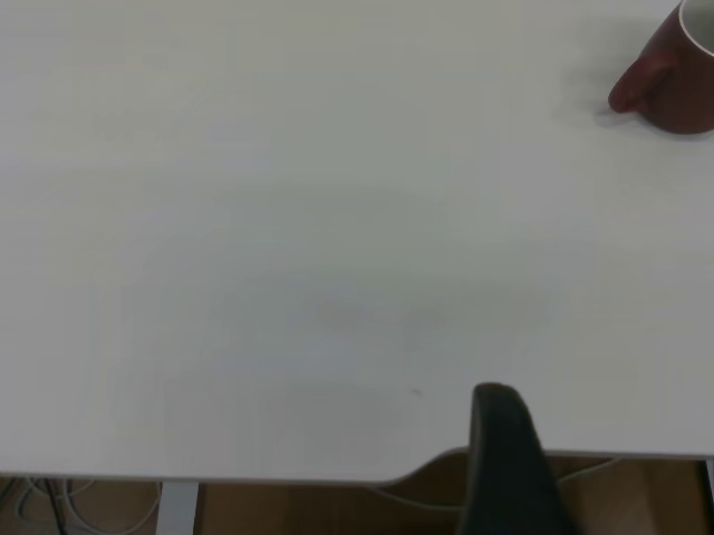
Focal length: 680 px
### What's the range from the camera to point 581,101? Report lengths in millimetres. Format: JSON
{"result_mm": 608}

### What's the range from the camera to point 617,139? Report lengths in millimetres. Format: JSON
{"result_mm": 592}

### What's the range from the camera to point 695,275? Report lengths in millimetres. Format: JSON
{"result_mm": 537}

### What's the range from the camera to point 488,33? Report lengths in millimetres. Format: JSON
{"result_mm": 636}

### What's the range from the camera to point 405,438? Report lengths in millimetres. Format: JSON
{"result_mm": 466}

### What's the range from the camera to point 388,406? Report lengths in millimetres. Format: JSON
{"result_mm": 475}

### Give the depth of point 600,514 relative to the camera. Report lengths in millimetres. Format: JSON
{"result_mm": 1195}

